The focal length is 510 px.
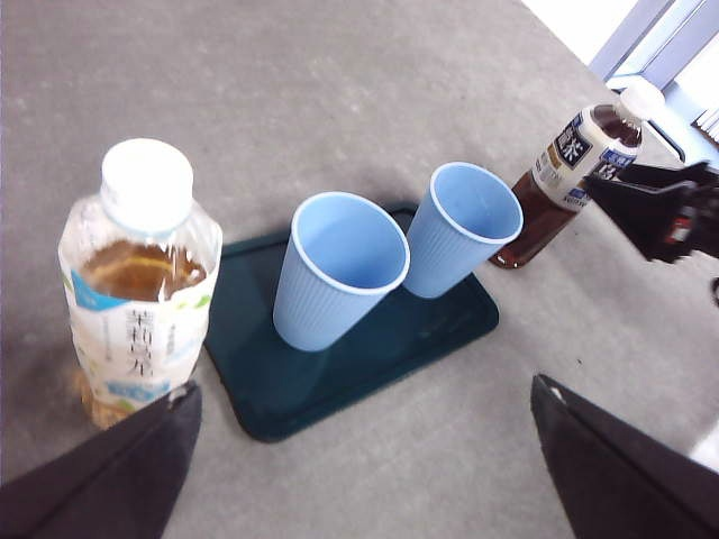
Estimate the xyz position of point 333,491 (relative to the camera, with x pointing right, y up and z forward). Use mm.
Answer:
(-24, -152, 353)

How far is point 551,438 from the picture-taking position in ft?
0.359

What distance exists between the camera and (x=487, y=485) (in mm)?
397

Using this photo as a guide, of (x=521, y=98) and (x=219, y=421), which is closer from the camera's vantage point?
(x=219, y=421)

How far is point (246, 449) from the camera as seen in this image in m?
0.348

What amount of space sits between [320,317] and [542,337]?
26.3 cm

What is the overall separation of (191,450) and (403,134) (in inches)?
21.56

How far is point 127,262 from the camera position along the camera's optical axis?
0.642 ft

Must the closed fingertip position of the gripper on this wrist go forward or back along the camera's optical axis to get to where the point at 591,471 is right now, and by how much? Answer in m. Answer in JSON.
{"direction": "back", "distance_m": 0.029}

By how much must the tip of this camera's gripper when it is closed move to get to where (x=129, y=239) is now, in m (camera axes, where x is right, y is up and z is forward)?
(-0.091, 0.041, 0.070)

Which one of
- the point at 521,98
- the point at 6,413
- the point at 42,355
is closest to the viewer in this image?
the point at 6,413

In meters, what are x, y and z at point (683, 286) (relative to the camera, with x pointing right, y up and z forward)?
(0.400, -0.021, 0.651)

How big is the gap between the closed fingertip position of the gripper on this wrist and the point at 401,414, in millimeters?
295

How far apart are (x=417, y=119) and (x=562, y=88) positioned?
1.151 ft

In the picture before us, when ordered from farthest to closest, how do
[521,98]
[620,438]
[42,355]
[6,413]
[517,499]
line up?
[521,98] > [517,499] > [42,355] > [6,413] > [620,438]

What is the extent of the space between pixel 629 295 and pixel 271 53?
509 mm

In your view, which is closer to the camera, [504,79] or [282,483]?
[282,483]

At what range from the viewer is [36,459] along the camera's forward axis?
0.301 meters

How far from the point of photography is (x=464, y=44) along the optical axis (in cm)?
80.8

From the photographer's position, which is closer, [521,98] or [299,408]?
[299,408]

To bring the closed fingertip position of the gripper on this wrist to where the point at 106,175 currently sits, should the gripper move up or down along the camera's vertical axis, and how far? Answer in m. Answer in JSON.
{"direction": "up", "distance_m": 0.062}

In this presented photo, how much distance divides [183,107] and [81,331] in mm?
338

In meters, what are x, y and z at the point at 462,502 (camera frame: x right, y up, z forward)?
(0.070, -0.173, 0.382)

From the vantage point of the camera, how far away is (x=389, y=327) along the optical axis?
0.444 meters

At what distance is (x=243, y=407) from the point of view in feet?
1.170

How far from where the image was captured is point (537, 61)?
0.873 meters

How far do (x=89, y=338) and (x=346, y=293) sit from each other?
0.465 feet
